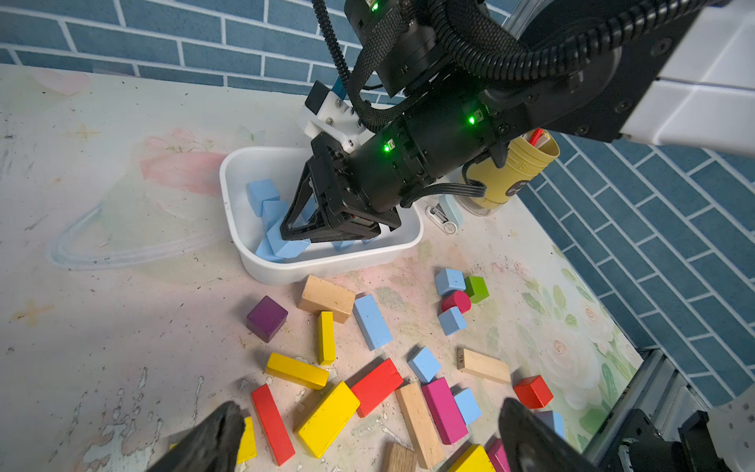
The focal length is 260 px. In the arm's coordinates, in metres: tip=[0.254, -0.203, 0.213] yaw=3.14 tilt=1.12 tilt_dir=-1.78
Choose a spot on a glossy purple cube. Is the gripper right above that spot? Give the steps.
Glossy purple cube: at (266, 318)
Going straight down, the gripper lands at: (287, 431)
Offset right in the image ≈ -0.039 m
Offset up in the image ≈ 0.088 m
Image right, in the arm's axes = (cos(yaw), sin(yaw)) = (cos(3.14), sin(3.14)) = (-1.000, 0.002)
Image up, in the arm's axes = (-sin(yaw), cos(yaw)) = (-0.002, -1.000)
Move = offset right · image right + offset up · image up = -0.039 · (-1.000, 0.002) + 0.088 · (-0.002, -1.000) = (0.039, -0.088) m
Target = tip + move = (0.254, -0.203) + (0.039, -0.088) = (0.293, -0.291) m
Distance to move = √(0.039² + (-0.088)²) = 0.096 m
Lined up (within 0.02 m)? 0.096 ≥ 0.02, so no
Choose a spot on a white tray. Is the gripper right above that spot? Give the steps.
White tray: at (250, 164)
Going straight down, the gripper lands at: (287, 431)
Offset right in the image ≈ -0.094 m
Offset up in the image ≈ 0.255 m
Image right, in the arm's axes = (cos(yaw), sin(yaw)) = (cos(3.14), sin(3.14)) = (-1.000, 0.002)
Image up, in the arm's axes = (-sin(yaw), cos(yaw)) = (-0.002, -1.000)
Move = offset right · image right + offset up · image up = -0.094 · (-1.000, 0.002) + 0.255 · (-0.002, -1.000) = (0.093, -0.255) m
Target = tip + move = (0.254, -0.203) + (0.093, -0.255) = (0.347, -0.458) m
Distance to move = √(0.093² + (-0.255)²) = 0.271 m
Lined up (within 0.02 m)? 0.271 ≥ 0.02, so no
